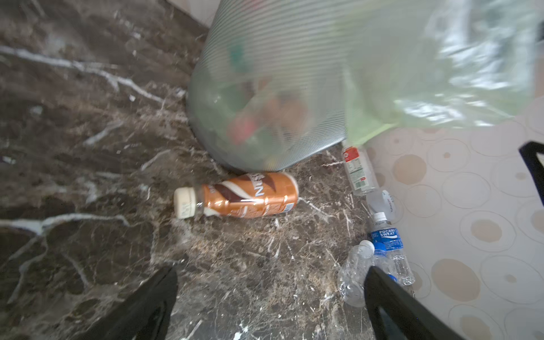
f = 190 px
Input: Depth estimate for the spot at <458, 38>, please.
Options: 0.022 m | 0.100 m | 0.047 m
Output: 0.100 m
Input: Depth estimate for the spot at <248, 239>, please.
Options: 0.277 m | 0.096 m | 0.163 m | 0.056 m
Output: 0.277 m
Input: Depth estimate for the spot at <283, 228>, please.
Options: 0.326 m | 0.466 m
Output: 0.326 m
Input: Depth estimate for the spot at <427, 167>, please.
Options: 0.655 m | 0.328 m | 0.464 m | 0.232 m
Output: 0.655 m
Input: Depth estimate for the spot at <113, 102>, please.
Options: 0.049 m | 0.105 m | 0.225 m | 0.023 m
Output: 0.225 m
